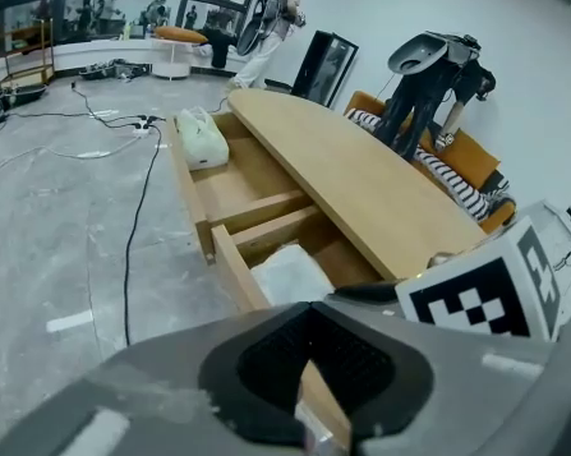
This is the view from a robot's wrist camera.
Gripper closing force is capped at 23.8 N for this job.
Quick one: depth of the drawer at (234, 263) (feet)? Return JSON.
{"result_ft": 0.7}
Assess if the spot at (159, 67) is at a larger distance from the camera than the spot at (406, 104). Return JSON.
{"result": true}
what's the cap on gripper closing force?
23.8 N
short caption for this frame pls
Gripper at an open-drawer wooden table
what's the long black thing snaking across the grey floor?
A power cable
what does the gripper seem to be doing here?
Opening or closing a drawer
